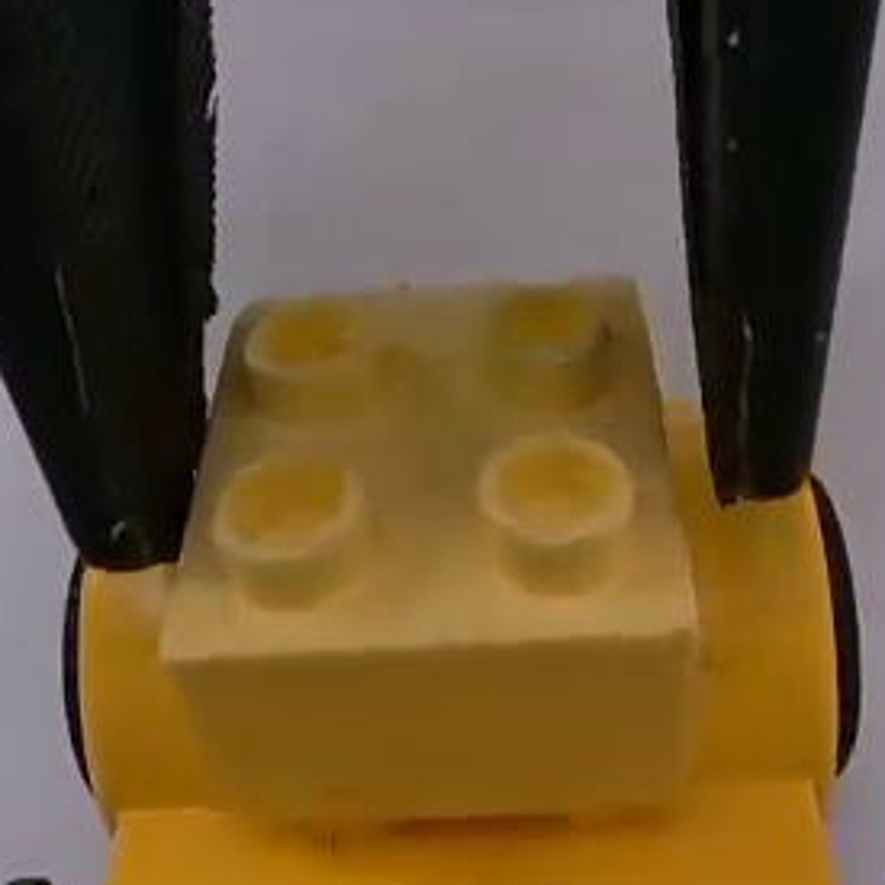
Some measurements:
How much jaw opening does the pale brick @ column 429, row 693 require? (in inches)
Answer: 1.3 in
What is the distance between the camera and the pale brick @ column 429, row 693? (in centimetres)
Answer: Estimated at 7.9 cm.
